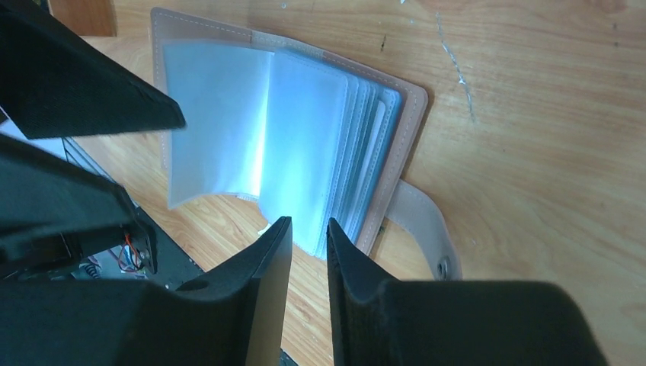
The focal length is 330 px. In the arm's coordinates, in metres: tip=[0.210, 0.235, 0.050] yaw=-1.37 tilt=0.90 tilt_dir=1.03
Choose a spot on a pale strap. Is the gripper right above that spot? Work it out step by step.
Pale strap: pixel (414, 213)
Going straight down, the gripper lands at: (330, 213)
Error right in the image: about 0.035 m
Error up in the image: about 0.005 m
Image right, in the arm's axes = (cos(yaw), sin(yaw)) = (cos(-1.37), sin(-1.37)) = (0.199, -0.980)
Image up, in the arm's axes = (-sin(yaw), cos(yaw)) = (0.980, 0.199)
Move = error right * image right + error up * image up = 0.035 * (0.199, -0.980) + 0.005 * (0.980, 0.199) = (0.012, -0.033) m
Goal = tip + move = (0.210, 0.235) + (0.012, -0.033) = (0.222, 0.202) m
Length of the move = sqrt(0.012^2 + (-0.033)^2) = 0.035 m
Lined up (within 0.02 m)? 0.035 >= 0.02, so no
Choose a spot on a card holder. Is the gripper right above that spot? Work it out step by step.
Card holder: pixel (378, 196)
Going straight down, the gripper lands at: (330, 213)
Error right in the image: about 0.016 m
Error up in the image: about 0.009 m
Image right, in the arm's axes = (cos(yaw), sin(yaw)) = (cos(-1.37), sin(-1.37)) = (0.199, -0.980)
Image up, in the arm's axes = (-sin(yaw), cos(yaw)) = (0.980, 0.199)
Move = error right * image right + error up * image up = 0.016 * (0.199, -0.980) + 0.009 * (0.980, 0.199) = (0.012, -0.014) m
Goal = tip + move = (0.210, 0.235) + (0.012, -0.014) = (0.222, 0.221) m
Length of the move = sqrt(0.012^2 + (-0.014)^2) = 0.018 m
Lined up (within 0.02 m)? 0.018 < 0.02, so yes
